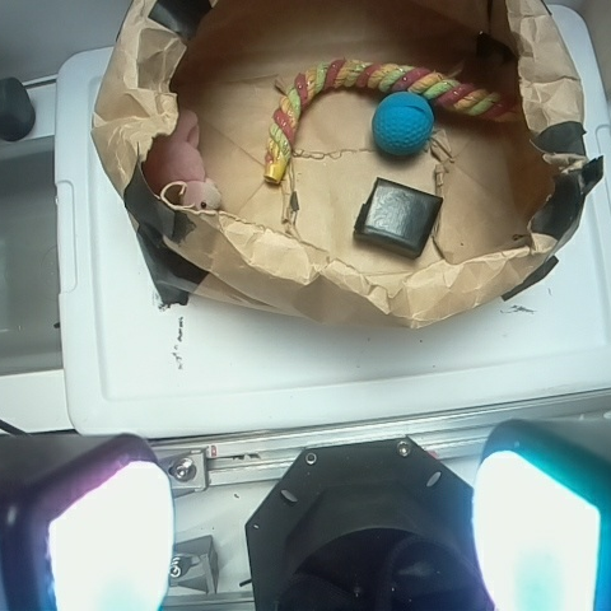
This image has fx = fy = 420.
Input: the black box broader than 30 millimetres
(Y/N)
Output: Y
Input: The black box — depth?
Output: Approximately 276 millimetres.
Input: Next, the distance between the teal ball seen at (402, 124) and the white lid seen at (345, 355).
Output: I get 157 millimetres.
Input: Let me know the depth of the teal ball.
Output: It's roughly 269 millimetres from the lens.
